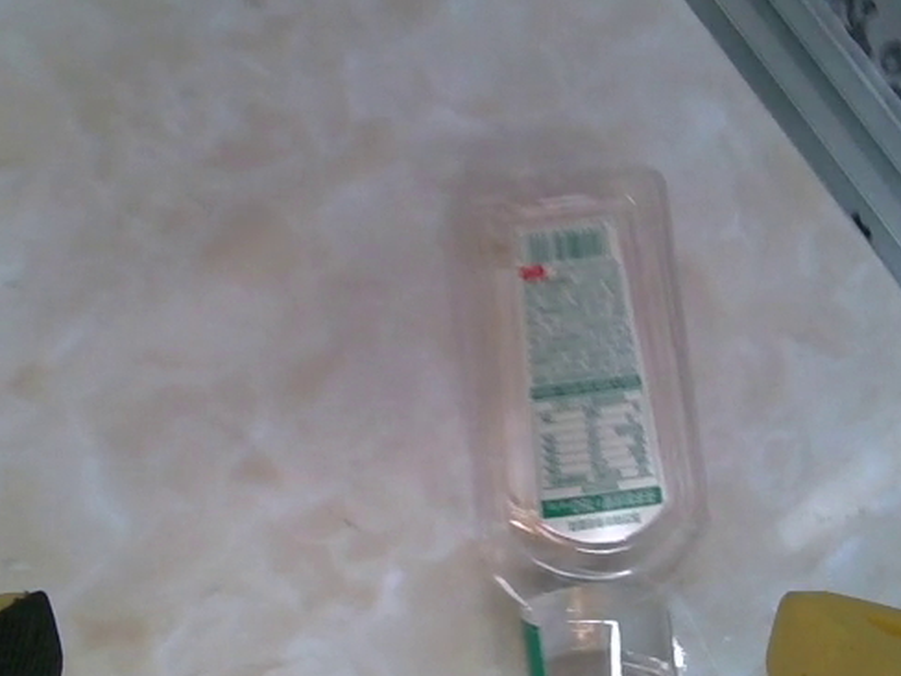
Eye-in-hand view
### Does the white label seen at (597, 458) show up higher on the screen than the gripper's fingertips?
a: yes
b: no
a: yes

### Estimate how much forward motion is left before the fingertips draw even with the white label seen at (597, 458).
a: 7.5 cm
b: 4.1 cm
a: 7.5 cm

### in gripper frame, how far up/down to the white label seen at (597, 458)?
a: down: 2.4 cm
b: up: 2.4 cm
a: down: 2.4 cm

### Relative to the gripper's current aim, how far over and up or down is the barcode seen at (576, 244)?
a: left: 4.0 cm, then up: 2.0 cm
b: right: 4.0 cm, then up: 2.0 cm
b: right: 4.0 cm, then up: 2.0 cm

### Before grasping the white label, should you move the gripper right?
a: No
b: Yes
b: Yes

